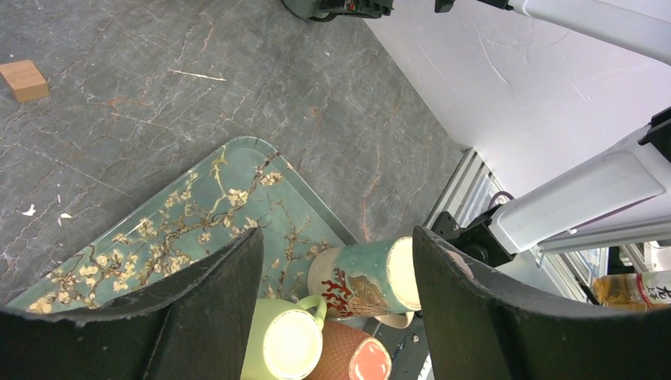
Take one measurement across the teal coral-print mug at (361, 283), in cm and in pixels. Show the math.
Actual size ≈ 7.9 cm
Opposite edges: (357, 244), (366, 316)
Size in the image = √((366 − 357)² + (316 − 244)²) = 73 px
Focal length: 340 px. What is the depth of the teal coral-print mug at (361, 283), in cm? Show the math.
Distance = focal length × actual size ÷ size in the image = 340 × 7.9 ÷ 73 = 36.8 cm
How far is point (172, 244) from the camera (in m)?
0.35
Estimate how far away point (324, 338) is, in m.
0.35
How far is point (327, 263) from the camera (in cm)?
41.3
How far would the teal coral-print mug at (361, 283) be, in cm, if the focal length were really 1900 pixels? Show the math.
Distance = focal length × actual size ÷ size in the image = 1900 × 7.9 ÷ 73 = 205.6 cm
